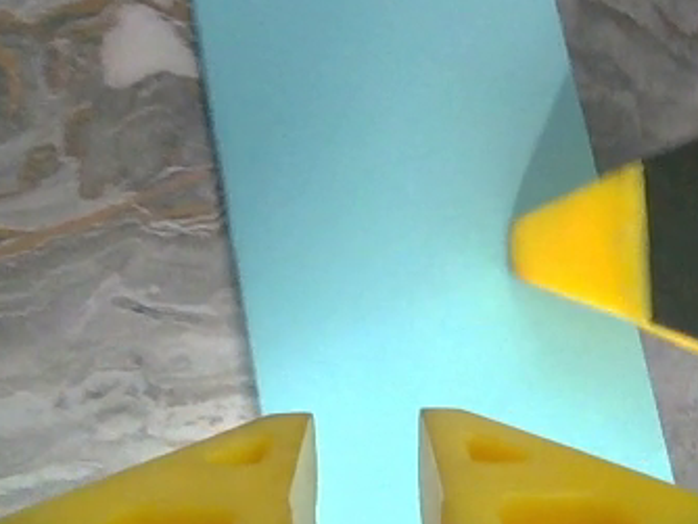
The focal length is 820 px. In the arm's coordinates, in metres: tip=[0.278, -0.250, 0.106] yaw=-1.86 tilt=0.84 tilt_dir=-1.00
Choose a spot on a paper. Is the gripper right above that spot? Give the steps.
Paper: pixel (385, 61)
Where the gripper would land: (101, 375)
Gap right in the picture ≈ 0.072 m
Gap up in the picture ≈ 0.075 m
Picture right, in the arm's axes = (cos(yaw), sin(yaw)) = (cos(-1.86), sin(-1.86)) = (-0.285, -0.958)
Picture up, in the arm's axes = (-sin(yaw), cos(yaw)) = (0.958, -0.285)
Move = gap right · picture right + gap up · picture up = 0.072 · (-0.285, -0.958) + 0.075 · (0.958, -0.285) = (0.051, -0.090) m
Goal = tip + move = (0.278, -0.250) + (0.051, -0.090) = (0.329, -0.340) m
Distance to move = √(0.051² + (-0.090)²) = 0.103 m
Lined up (within 0.02 m)? 0.103 ≥ 0.02, so no
